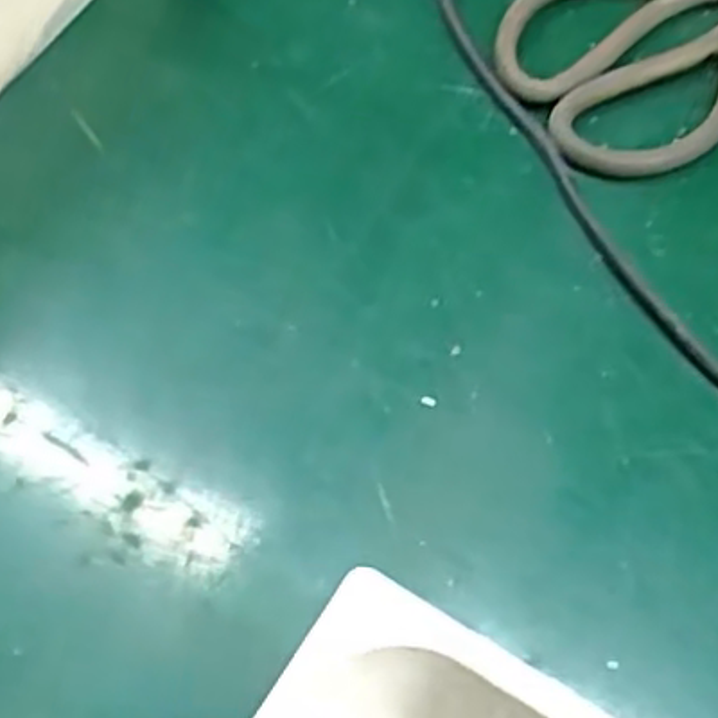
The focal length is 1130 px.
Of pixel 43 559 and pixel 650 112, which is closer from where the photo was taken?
pixel 43 559

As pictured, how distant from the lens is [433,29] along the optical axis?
1.707 ft

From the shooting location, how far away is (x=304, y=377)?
45.8 cm

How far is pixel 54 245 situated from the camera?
1.601 ft

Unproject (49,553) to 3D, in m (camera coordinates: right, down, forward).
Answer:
(-0.119, 0.075, 0.438)

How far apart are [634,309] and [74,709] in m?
0.264

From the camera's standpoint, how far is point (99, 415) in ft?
1.503

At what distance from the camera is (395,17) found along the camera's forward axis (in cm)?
53.1

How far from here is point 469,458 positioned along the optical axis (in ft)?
1.457

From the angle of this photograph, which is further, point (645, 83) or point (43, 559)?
point (645, 83)

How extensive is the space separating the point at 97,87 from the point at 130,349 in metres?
0.131

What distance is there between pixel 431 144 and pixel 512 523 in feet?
0.566

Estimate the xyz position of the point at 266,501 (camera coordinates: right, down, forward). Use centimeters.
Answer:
(-3.6, 5.6, 44.4)

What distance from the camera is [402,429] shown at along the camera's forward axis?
17.70 inches

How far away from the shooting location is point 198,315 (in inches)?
18.46

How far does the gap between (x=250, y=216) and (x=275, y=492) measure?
0.123 m

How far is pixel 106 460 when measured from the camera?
452 millimetres

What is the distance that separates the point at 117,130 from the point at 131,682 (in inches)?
9.33

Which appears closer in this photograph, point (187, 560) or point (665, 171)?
point (187, 560)

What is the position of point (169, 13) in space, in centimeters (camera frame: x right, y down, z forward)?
(-8.9, -16.3, 53.3)

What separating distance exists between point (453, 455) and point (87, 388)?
151 mm
